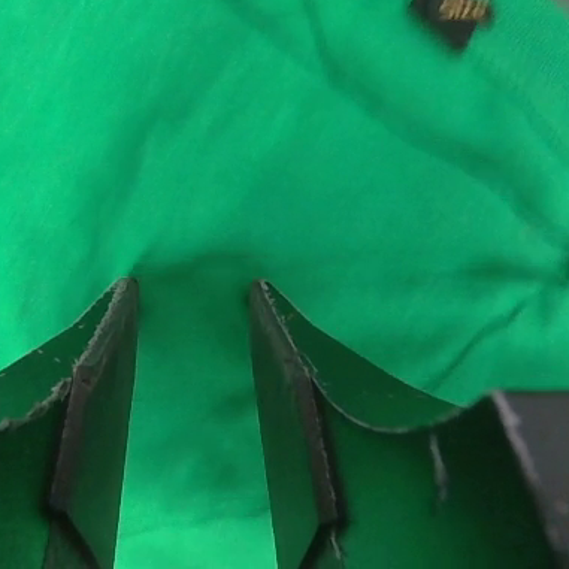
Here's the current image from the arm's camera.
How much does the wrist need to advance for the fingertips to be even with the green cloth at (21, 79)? 41 mm
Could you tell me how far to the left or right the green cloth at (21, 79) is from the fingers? left 43 mm
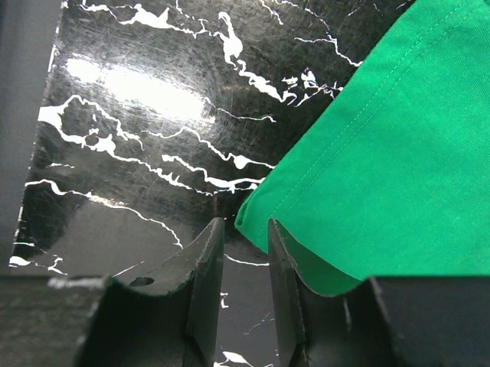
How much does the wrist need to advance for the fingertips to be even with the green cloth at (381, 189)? 24 mm
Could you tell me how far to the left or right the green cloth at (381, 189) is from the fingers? right 76 mm
